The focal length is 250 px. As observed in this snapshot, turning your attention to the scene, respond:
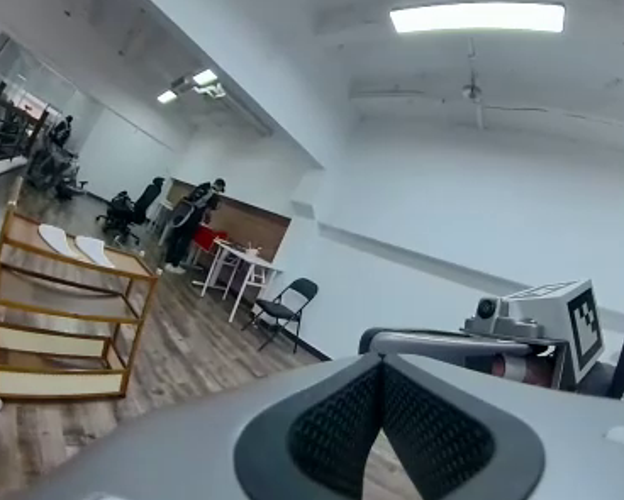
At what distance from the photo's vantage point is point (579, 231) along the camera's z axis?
1.48 m

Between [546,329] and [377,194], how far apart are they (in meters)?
2.81

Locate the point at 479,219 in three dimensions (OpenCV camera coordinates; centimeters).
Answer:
(157.2, -28.1, 206.8)

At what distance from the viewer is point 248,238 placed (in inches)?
164.85

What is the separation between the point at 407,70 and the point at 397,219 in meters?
1.71

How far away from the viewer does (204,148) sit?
230.16 inches

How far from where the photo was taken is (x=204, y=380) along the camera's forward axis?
5.432 ft

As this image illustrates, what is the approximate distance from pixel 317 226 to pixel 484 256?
2.00m

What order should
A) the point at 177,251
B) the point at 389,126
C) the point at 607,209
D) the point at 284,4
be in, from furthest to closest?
the point at 177,251 → the point at 389,126 → the point at 284,4 → the point at 607,209

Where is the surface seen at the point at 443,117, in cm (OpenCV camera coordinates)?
(146.6, -155.2, 245.7)

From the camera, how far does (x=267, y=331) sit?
10.052ft

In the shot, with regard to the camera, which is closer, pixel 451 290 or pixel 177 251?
pixel 451 290

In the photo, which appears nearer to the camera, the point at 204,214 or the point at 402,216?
the point at 402,216

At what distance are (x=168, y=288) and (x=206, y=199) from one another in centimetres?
132.1

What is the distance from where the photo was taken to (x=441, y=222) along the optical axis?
2.29m

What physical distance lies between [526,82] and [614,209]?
59.06 inches

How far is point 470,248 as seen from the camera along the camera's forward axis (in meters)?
2.06

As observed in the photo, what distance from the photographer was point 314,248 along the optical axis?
3.21m

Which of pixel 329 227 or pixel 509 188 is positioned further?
pixel 329 227

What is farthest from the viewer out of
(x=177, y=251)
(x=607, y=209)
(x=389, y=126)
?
(x=177, y=251)

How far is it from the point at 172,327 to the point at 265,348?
91.4cm

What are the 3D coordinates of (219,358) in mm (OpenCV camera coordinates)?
(-773, 877, 2049)

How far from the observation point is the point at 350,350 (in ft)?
8.54
